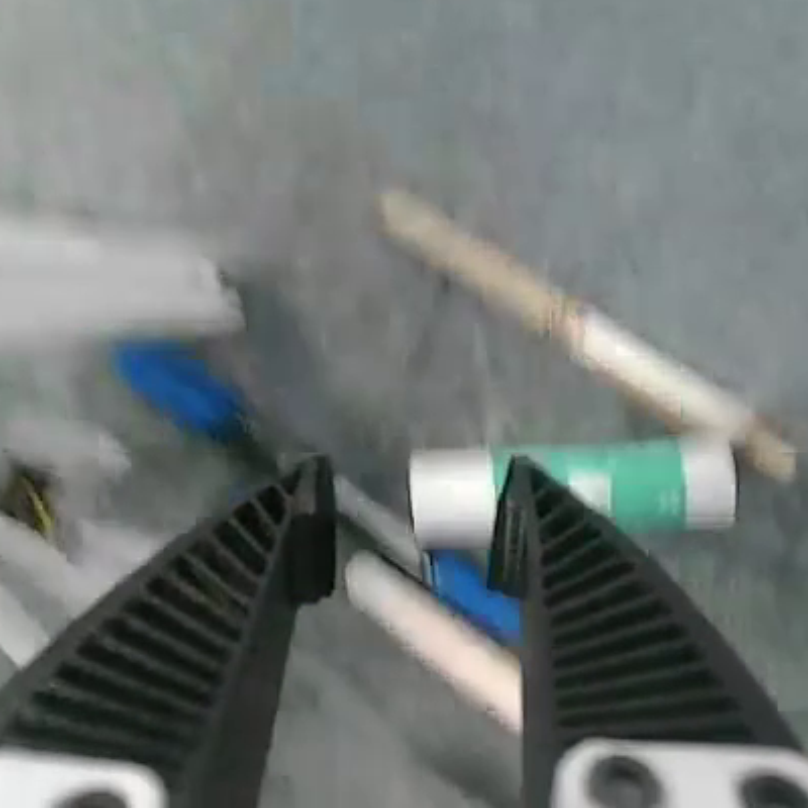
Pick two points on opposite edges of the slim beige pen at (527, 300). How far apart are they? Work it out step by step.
Actual span ≈ 14.3 cm
Endpoints: (380, 209), (795, 468)
Span in the image = sqrt((795 - 380)^2 + (468 - 209)^2) = 489 px
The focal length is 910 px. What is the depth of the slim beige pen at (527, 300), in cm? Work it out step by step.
Distance from the camera = focal length * actual span / span in the image = 910 * 14.3 / 489 = 26.6 cm
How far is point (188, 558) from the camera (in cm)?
10.4
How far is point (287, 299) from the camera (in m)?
0.284
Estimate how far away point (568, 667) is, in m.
0.091
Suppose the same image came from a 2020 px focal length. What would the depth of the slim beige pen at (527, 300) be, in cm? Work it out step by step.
Distance from the camera = focal length * actual span / span in the image = 2020 * 14.3 / 489 = 59.1 cm
